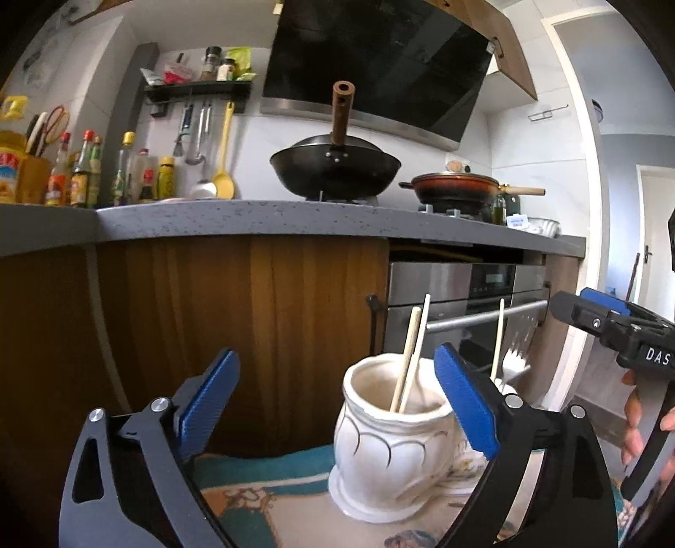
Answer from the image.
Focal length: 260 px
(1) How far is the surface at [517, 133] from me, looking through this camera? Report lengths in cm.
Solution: 97.8cm, roughly.
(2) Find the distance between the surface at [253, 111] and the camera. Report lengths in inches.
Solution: About 30.5in from the camera.
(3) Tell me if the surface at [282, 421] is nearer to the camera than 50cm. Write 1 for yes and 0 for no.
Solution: 1
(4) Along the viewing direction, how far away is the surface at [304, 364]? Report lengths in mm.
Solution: Around 398mm.
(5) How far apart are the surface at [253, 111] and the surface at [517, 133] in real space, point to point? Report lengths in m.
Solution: Approximately 1.296m.
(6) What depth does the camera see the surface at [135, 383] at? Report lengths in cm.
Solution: Looks like 30.3cm.
